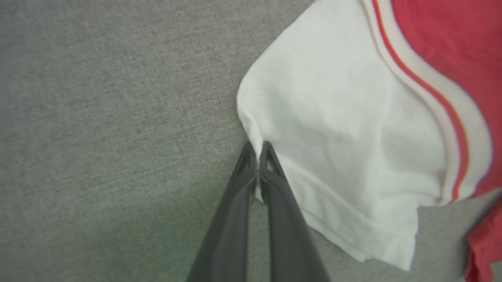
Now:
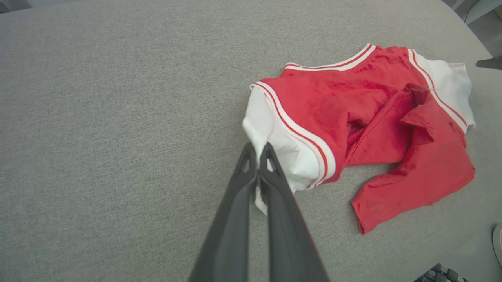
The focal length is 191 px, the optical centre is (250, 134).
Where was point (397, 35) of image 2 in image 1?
out of view
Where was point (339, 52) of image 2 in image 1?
out of view
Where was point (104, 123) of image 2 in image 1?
out of view
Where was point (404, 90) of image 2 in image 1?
out of view
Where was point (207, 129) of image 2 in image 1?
[200, 131]
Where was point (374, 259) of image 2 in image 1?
out of view
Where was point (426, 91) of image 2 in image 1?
out of view
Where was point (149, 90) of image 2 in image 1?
[53, 40]
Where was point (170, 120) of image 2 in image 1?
[111, 116]
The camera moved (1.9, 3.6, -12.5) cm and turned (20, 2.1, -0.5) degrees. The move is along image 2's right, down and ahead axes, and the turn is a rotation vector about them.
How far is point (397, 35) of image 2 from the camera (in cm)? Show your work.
Same point in image 1: out of view, so can't triangulate
Depth by eye: about 33.9 cm
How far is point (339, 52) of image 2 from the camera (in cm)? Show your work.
Same point in image 1: out of view, so can't triangulate
Depth by eye: about 28.9 cm
